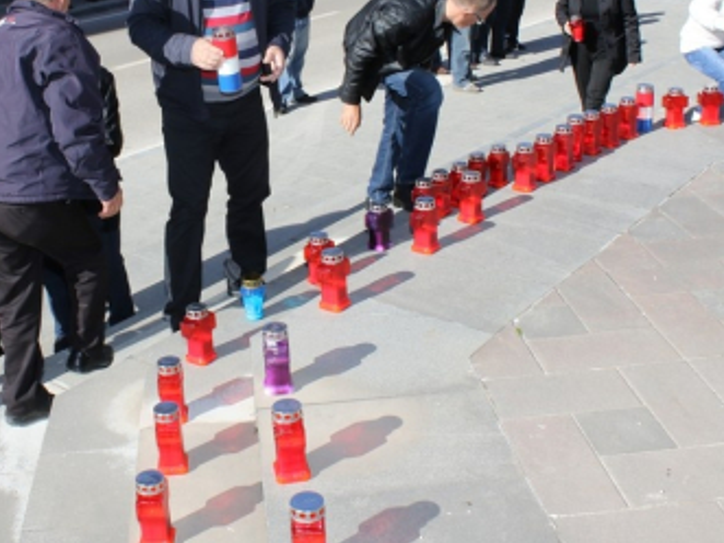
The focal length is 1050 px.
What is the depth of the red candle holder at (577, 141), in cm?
667.4
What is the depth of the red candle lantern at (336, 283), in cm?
475.8
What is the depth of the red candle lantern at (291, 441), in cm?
347.3
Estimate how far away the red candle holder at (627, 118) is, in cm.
710.2
